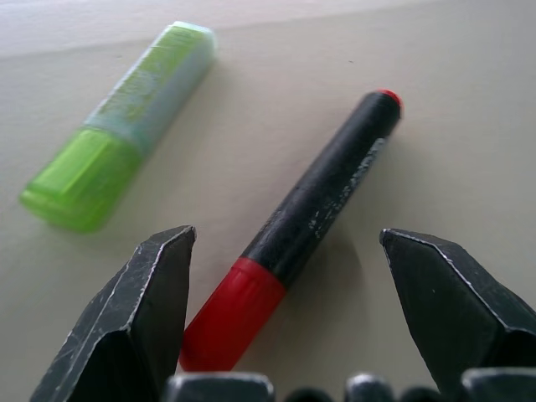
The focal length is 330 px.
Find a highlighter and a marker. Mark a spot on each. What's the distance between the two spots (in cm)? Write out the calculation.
Highlighter: at (117, 126), depth ~ 12.1 cm
Marker: at (297, 227), depth ~ 10.6 cm
Gap in the image plane ~ 7.4 cm
Depth gap = 12.1 - 10.6 = 1.5 cm
Total distance = sqrt(gap in the image plane**2 + depth gap**2) = sqrt(7.4**2 + 1.5**2) = 7.6 cm
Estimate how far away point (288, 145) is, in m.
0.14
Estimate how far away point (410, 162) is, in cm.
13.5
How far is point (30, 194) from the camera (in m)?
0.11
